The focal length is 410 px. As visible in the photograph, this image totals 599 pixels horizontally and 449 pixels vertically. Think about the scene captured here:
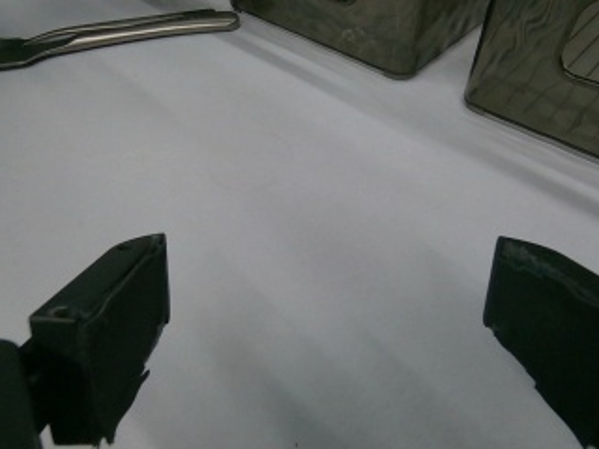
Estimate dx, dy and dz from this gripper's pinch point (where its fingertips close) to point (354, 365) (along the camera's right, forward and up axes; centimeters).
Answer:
(1.2, 1.3, -3.7)

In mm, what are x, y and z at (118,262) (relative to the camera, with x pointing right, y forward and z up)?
(-33, 74, -7)

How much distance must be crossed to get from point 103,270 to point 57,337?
0.65 inches

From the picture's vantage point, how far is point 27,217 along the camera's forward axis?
17.3 cm

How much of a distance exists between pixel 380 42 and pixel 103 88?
0.158 m

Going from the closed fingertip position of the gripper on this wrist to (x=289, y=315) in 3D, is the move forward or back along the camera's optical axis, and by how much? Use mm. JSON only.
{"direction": "forward", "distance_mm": 25}

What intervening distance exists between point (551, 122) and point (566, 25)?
4.0 centimetres

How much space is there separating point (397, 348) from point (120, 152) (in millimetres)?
155

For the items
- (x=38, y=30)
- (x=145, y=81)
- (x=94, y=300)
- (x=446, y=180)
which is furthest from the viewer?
(x=38, y=30)

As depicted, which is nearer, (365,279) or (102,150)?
(365,279)

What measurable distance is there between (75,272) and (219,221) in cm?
5.9

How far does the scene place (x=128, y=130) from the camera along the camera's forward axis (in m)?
0.206

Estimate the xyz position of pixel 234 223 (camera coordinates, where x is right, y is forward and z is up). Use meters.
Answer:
(-0.026, 0.163, 0.000)

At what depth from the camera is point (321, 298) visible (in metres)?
0.140

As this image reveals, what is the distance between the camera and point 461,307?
0.135 meters

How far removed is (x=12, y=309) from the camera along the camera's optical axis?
0.145m

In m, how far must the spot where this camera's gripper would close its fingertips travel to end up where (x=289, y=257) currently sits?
0.040

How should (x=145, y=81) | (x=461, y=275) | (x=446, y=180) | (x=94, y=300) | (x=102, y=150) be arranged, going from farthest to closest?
(x=145, y=81), (x=102, y=150), (x=446, y=180), (x=461, y=275), (x=94, y=300)

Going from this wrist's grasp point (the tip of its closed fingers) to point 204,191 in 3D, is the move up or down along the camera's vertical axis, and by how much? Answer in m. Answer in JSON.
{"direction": "up", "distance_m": 0.021}

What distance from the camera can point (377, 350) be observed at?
128 mm

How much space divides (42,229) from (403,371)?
15.4 centimetres

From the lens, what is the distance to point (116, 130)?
0.207 meters

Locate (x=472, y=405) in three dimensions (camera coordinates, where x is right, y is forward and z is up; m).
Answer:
(0.049, 0.116, -0.051)

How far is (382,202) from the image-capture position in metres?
0.165

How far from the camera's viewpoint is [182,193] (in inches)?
6.92

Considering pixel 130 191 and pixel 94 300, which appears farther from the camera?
pixel 130 191

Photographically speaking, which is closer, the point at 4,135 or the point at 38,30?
the point at 4,135
